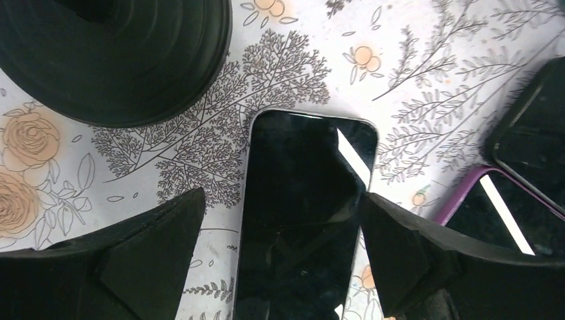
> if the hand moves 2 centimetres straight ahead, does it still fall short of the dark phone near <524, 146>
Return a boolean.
true
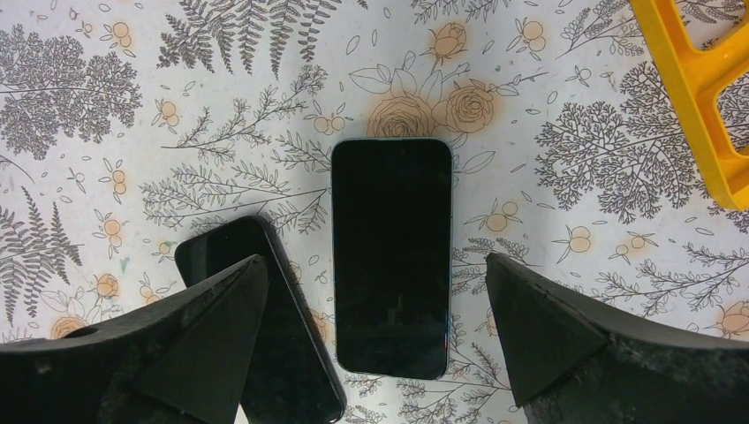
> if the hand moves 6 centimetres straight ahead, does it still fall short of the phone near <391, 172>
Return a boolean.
true
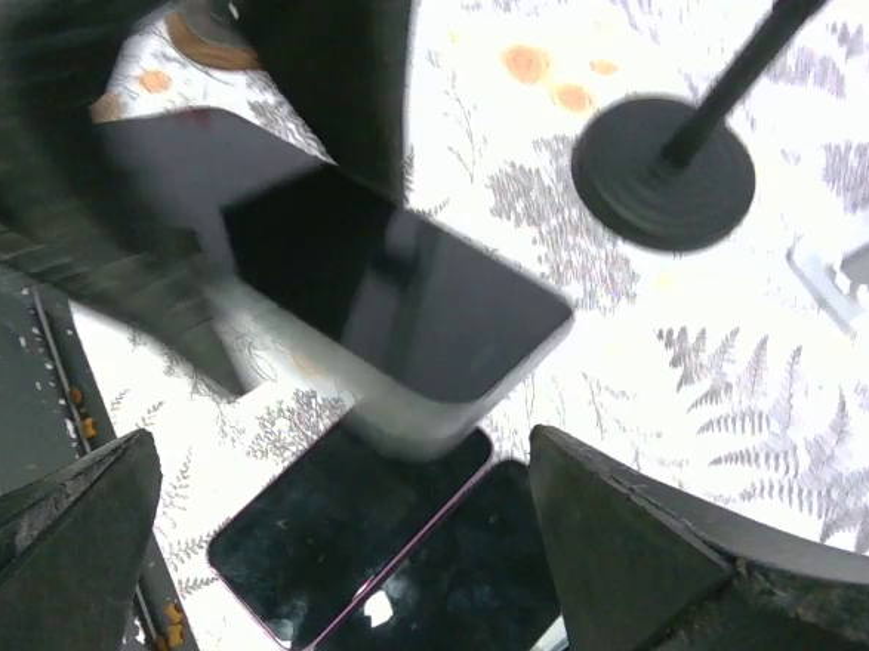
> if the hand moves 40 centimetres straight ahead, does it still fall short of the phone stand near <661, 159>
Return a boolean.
false
